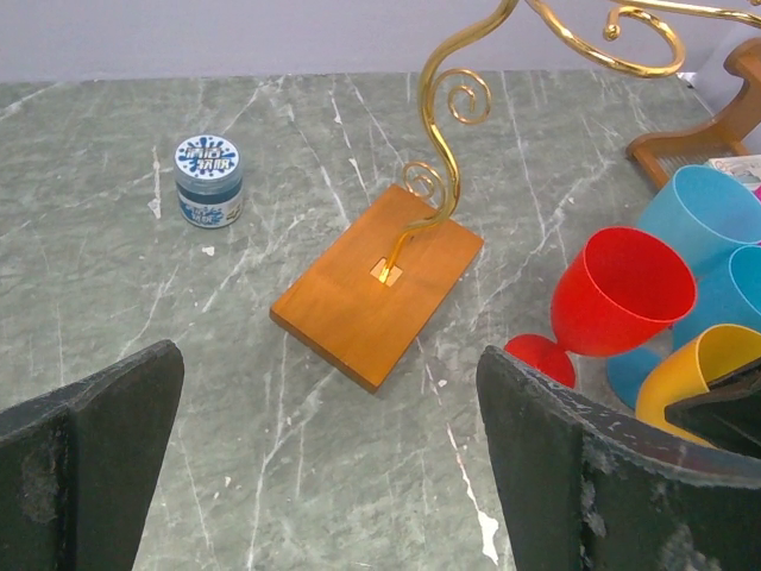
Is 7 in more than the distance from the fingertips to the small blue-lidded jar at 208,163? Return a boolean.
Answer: False
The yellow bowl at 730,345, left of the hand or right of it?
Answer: Right!
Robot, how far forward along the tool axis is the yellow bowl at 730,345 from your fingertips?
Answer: About 11.2 cm.
